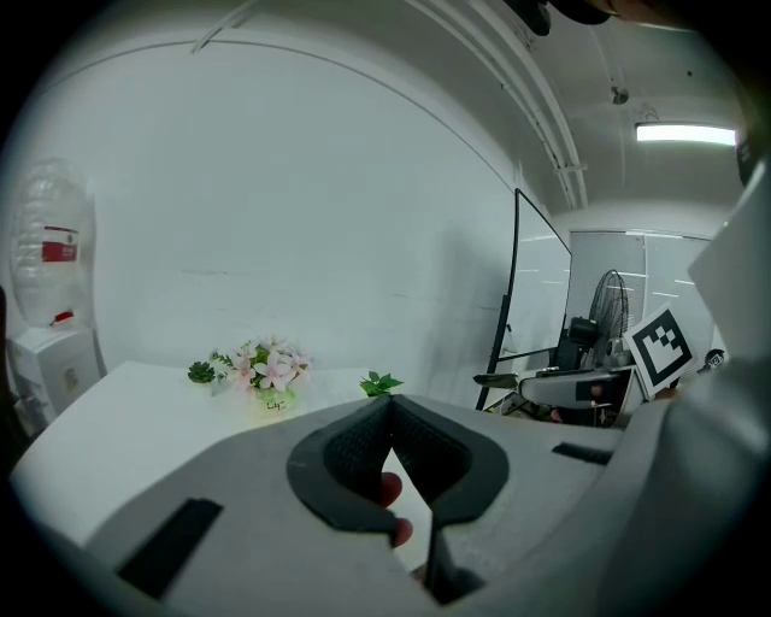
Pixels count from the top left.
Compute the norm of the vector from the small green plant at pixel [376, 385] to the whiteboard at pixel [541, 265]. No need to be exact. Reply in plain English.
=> Somewhere around 1247 millimetres.
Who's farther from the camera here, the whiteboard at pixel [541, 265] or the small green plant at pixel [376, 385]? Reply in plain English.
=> The whiteboard is farther.
